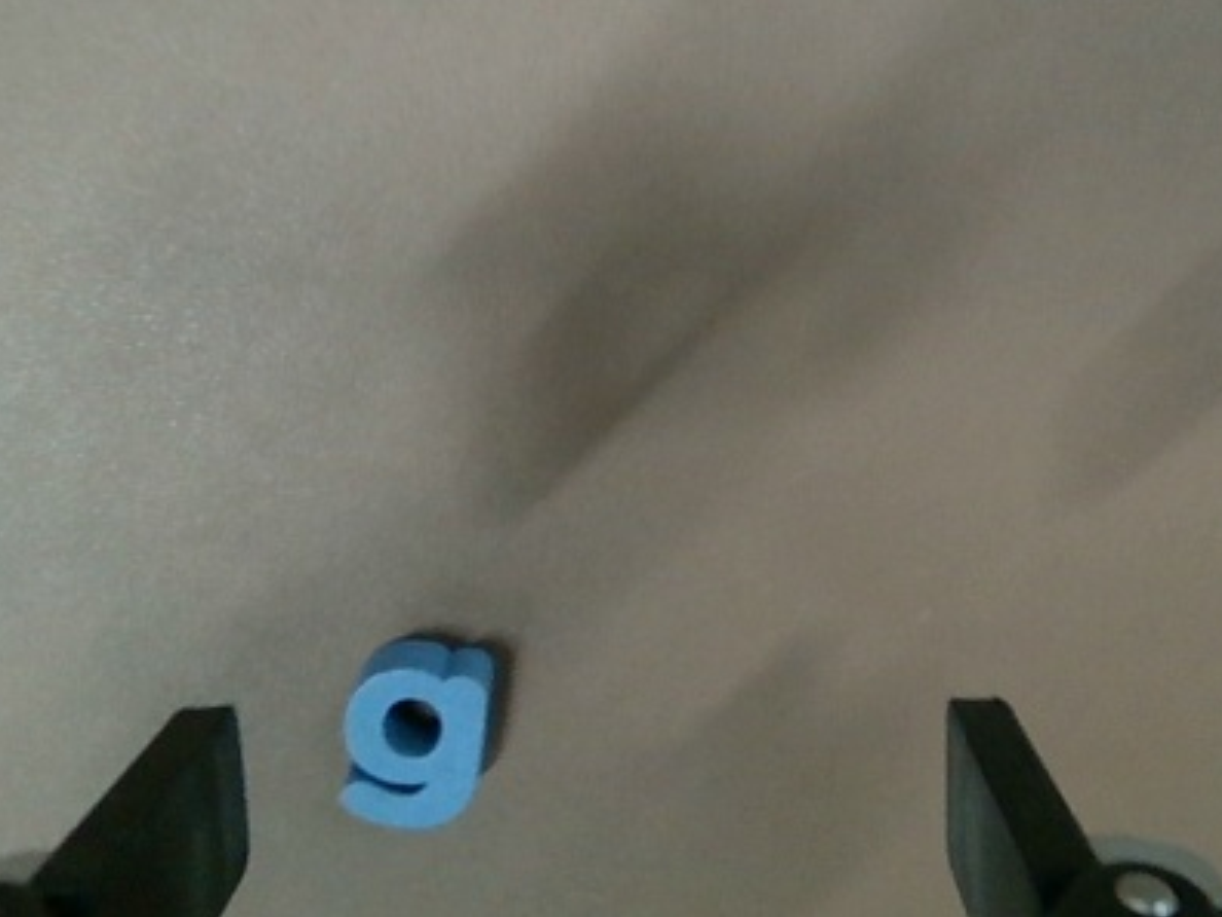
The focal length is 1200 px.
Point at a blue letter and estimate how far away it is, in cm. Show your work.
Location: (418, 711)
Edge pixels: (403, 825), (426, 641)
Size in pixels = sqrt((426 - 403)**2 + (825 - 641)**2) = 185 px
Physical size ~ 3.3 cm
Distance from the camera = focal length * physical size / size in pixels = 1200 * 3.3 / 185 = 21.4 cm
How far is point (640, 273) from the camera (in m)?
0.186
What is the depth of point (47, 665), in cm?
20.6
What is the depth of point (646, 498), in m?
0.197
